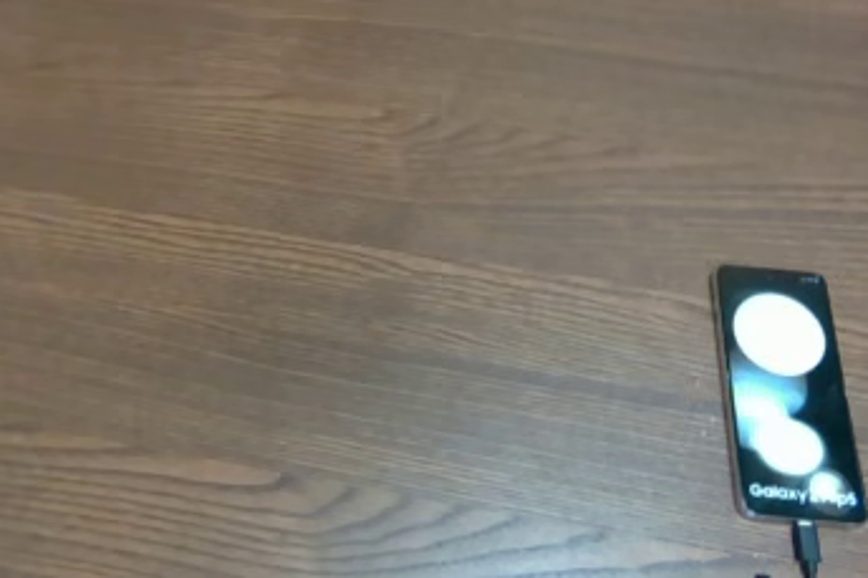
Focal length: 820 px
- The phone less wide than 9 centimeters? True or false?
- True
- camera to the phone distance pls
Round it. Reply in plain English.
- Looks like 47 centimeters.
